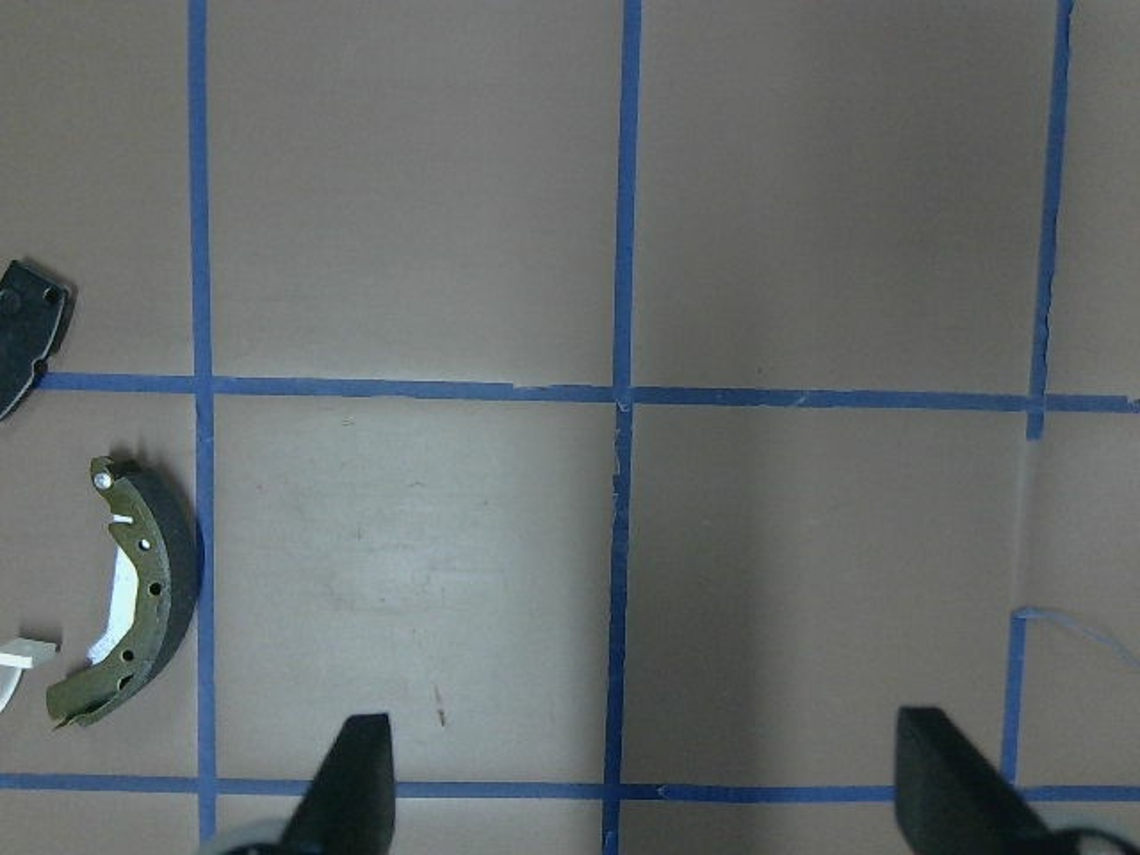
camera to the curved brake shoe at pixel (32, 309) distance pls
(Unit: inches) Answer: 18.0
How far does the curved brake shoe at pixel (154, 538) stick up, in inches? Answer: 1.0
